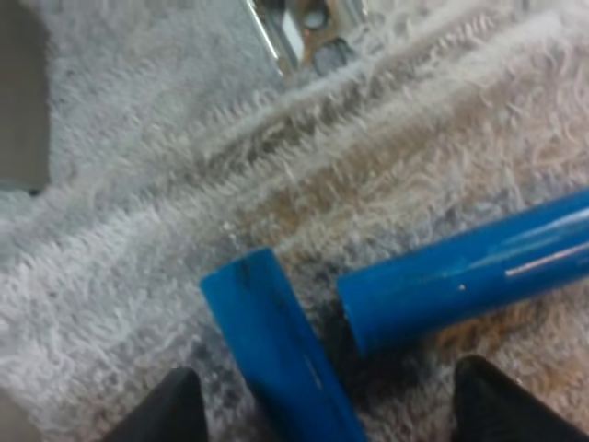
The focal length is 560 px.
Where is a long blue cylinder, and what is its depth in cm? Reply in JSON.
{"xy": [461, 280], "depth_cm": 11.8}
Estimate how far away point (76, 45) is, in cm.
13.7
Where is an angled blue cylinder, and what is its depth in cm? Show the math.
Location: (276, 349)
Edges: (245, 378), (319, 341)
Apparent span = √((319 - 245)² + (378 - 341)²) = 83 px
Physical span ≈ 1.8 cm
Distance = focal length × physical span / apparent span = 560 × 1.8 / 83 = 12.1 cm
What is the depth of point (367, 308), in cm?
11.8
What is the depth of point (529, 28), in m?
0.133
